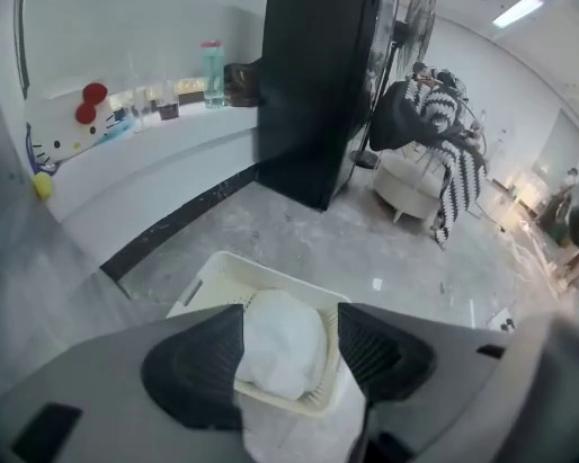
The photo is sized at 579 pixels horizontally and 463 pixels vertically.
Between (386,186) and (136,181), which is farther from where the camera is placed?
(386,186)

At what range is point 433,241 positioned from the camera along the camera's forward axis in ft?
2.479

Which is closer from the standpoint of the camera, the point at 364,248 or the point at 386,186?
the point at 364,248

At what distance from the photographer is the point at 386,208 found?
889mm

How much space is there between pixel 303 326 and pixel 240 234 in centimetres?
41.0

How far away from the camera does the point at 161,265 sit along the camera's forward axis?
0.512 meters

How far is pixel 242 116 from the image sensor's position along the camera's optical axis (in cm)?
58.8

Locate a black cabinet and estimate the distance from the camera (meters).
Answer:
[322, 67], 0.399 meters

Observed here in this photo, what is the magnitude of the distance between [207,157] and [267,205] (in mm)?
336

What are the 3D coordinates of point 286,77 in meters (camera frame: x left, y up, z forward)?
(0.012, 0.559, 0.478)

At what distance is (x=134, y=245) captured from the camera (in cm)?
45.9

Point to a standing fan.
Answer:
(420, 15)

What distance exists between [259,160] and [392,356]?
877 millimetres

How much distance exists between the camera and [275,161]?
0.753 metres

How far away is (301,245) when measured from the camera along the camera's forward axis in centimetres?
64.9

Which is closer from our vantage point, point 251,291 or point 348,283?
point 251,291

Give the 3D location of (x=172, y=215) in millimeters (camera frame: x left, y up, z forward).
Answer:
(432, 54, 557)

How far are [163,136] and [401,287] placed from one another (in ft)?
3.101

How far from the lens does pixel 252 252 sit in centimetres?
60.1
